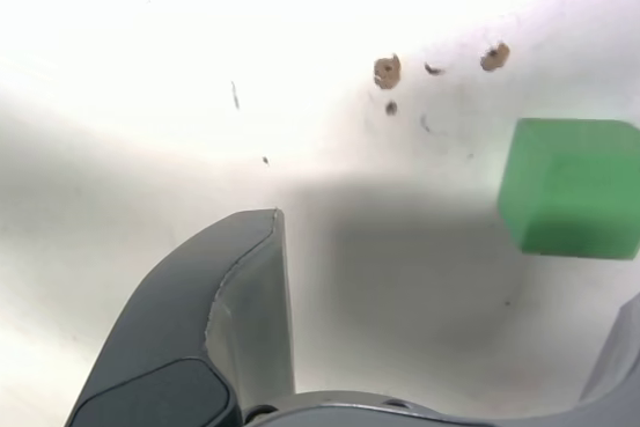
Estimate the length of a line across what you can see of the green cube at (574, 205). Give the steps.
Real span ~ 5.3 cm
Edge pixels: (573, 256), (576, 120)
Span in pixels = sqrt((576 - 573)**2 + (256 - 120)**2) = 136 px
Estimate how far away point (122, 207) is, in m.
0.24
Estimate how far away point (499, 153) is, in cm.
19.0
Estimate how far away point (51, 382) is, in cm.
33.8
